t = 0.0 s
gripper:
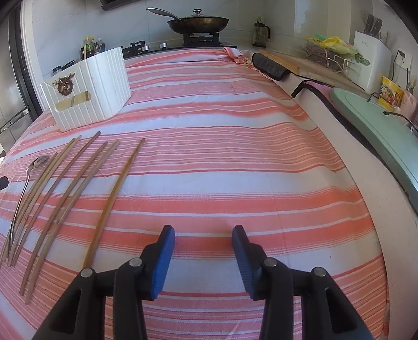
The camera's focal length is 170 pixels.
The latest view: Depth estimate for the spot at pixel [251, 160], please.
About 6.9 in
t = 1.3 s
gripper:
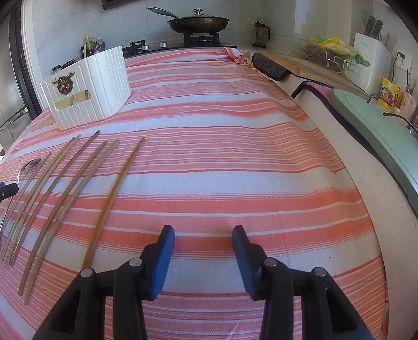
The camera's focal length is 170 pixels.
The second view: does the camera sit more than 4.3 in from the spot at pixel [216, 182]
Yep
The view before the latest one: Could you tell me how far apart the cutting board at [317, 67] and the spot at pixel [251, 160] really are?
About 14.3 in
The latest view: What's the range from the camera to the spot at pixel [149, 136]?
About 8.3 in
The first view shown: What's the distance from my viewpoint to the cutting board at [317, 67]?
About 12.1 in
